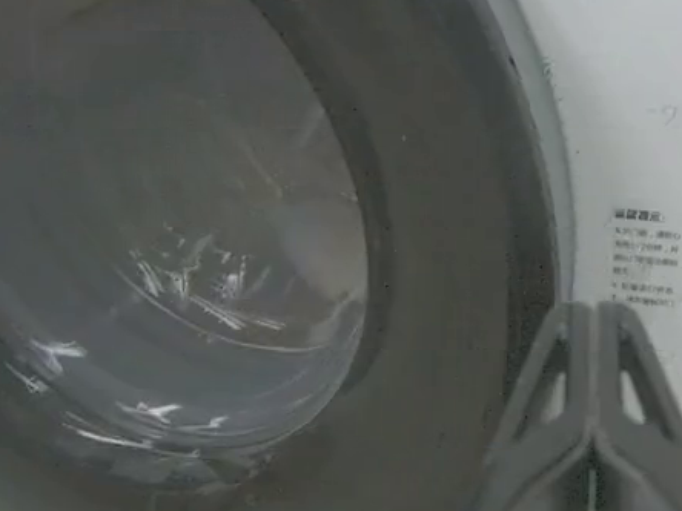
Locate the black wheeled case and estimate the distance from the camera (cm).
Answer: not in this picture
Say how far the spot at pixel 131,487 is from the door at 119,183. Use cm.
Answer: 17.2 cm
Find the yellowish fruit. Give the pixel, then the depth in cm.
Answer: not in the image
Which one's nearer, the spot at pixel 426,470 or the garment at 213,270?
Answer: garment not found
